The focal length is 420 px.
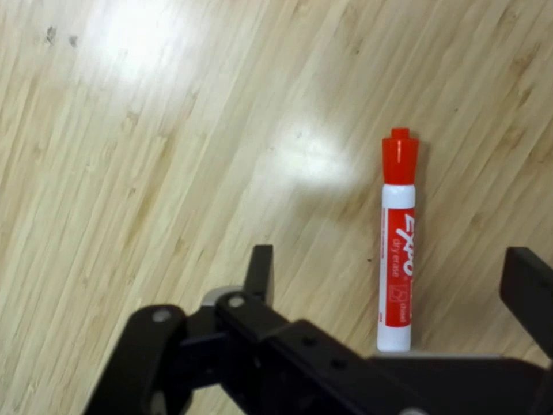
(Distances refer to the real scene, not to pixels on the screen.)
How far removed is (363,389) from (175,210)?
193 mm

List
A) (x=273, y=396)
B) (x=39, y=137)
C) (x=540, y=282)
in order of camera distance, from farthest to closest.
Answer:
(x=39, y=137) > (x=540, y=282) > (x=273, y=396)

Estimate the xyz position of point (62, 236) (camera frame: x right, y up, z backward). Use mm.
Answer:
(-130, -17, -270)

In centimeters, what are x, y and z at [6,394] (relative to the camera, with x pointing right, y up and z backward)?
(-18.4, -12.8, -30.6)

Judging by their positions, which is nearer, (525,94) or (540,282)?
(540,282)

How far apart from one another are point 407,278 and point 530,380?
13.1 cm

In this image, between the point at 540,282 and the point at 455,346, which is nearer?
the point at 540,282

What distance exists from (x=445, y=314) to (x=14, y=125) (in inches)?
10.71

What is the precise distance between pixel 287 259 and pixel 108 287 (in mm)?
115

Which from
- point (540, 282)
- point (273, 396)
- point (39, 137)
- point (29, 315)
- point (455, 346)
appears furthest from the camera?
point (29, 315)

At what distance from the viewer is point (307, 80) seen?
220 mm

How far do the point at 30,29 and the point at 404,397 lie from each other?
0.27 meters

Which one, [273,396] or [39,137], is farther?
[39,137]

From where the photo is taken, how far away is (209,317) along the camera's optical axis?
11.7 centimetres

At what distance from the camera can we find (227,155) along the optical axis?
0.24 meters

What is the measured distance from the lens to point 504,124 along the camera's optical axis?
203 mm

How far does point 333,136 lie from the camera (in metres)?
0.22

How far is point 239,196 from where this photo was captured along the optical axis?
0.788 ft

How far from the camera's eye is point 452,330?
230mm

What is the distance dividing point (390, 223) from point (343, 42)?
9.5cm

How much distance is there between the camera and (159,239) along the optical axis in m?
0.26

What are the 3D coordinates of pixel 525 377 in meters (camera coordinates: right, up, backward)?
(0.053, -0.036, -0.085)

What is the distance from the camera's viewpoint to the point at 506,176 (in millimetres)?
208
